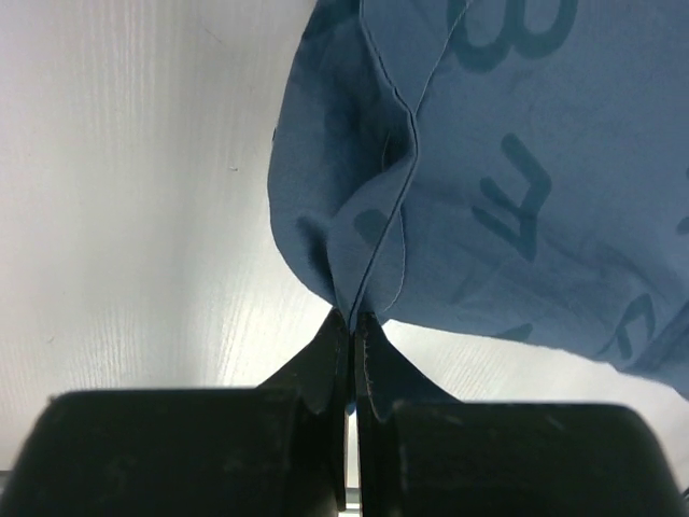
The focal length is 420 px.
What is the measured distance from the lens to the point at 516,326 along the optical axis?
25.9 cm

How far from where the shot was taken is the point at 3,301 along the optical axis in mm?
240

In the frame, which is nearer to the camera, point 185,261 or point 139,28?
point 139,28

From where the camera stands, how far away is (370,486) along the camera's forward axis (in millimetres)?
63

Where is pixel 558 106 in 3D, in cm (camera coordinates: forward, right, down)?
(19.5, 9.7, -7.2)

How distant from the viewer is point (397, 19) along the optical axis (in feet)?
0.55

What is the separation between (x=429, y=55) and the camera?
0.17 meters

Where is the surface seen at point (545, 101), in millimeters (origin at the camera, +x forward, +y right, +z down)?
(194, 91, -73)

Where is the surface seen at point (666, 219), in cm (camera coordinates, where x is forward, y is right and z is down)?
(23.4, 17.8, -2.3)

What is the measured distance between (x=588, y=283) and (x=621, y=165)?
0.07 m

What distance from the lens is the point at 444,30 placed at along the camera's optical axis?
0.562 ft

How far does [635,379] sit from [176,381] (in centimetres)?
35.9

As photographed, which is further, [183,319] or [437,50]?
[183,319]

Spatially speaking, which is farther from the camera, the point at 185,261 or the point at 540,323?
the point at 540,323

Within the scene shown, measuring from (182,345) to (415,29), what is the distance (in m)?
0.23

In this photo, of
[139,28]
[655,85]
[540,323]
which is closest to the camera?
[139,28]

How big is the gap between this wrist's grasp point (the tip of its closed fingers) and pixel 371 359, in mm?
56

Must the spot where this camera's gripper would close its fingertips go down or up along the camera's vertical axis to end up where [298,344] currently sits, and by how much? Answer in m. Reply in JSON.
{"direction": "down", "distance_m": 0.038}

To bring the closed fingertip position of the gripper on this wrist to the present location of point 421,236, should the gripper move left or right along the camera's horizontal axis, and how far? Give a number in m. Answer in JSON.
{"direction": "right", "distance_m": 0.036}

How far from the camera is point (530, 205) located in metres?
0.22

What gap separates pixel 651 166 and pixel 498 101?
94 mm

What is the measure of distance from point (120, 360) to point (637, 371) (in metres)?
0.35

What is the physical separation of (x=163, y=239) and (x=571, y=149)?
0.22 metres

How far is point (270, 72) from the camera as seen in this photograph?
18.1cm

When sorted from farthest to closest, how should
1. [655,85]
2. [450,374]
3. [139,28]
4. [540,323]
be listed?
[450,374], [540,323], [655,85], [139,28]

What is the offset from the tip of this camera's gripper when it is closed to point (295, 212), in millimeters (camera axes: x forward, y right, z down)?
(37, -25, -40)

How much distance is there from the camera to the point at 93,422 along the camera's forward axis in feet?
0.11
